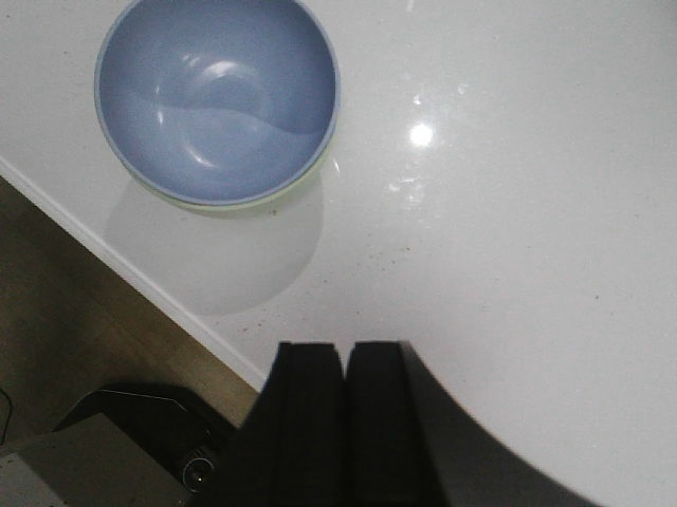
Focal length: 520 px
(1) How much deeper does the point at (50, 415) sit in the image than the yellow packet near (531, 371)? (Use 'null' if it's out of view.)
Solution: null
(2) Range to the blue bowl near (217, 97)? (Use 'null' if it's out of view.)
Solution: 0.348 m
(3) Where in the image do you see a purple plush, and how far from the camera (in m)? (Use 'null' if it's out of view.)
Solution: null
